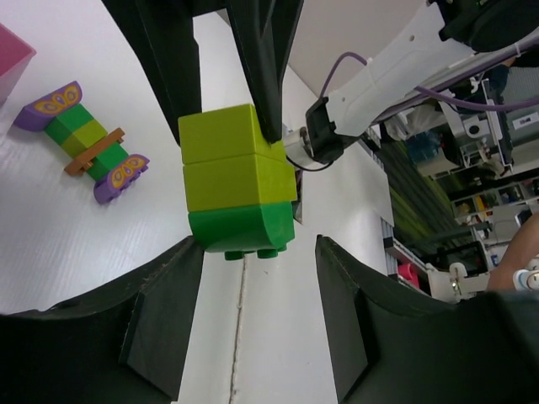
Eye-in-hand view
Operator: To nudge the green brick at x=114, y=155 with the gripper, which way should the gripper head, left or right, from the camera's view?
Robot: left
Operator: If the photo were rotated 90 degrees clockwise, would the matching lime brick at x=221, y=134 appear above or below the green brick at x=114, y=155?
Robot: below
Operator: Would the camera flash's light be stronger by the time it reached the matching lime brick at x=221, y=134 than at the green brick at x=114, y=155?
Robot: yes
